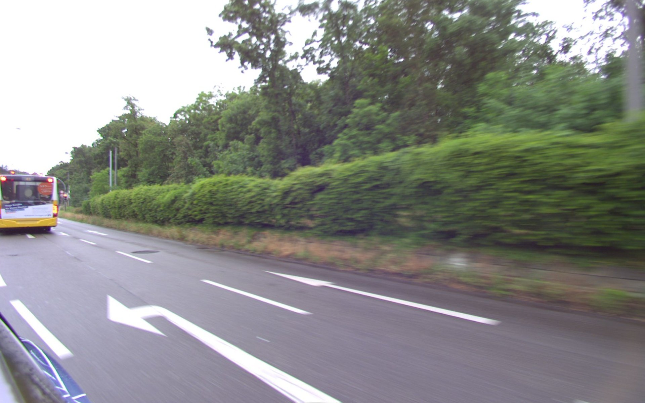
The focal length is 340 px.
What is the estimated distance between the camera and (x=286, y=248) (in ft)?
33.0

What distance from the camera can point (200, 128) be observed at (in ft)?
104

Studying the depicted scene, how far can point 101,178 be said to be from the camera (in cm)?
5532

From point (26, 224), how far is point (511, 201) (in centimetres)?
2205

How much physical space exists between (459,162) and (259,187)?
6512 millimetres

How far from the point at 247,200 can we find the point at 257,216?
1.99 feet

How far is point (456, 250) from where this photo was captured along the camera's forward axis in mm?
6646

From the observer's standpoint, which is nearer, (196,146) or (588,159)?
(588,159)

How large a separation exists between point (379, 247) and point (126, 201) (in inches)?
782

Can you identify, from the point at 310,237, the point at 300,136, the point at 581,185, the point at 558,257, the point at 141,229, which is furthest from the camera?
the point at 300,136

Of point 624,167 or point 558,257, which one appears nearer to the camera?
point 624,167

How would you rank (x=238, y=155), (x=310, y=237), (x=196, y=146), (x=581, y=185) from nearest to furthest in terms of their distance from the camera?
1. (x=581, y=185)
2. (x=310, y=237)
3. (x=238, y=155)
4. (x=196, y=146)

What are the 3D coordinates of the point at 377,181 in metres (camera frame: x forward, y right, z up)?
(7.94, 1.42, 0.42)

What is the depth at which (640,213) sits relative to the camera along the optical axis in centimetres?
472

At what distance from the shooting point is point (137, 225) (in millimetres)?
19526

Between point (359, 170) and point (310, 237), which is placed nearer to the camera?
point (359, 170)

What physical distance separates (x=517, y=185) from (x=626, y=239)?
5.46 ft

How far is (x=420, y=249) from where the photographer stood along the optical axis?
7203 millimetres

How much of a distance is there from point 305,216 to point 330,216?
3.44ft

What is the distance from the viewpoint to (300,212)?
9.99 metres

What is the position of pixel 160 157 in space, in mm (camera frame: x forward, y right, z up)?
(35715, -16778, 4445)

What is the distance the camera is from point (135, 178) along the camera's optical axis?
1665 inches

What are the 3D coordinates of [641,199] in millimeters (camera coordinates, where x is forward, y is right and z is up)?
(4612, 4461, 10)
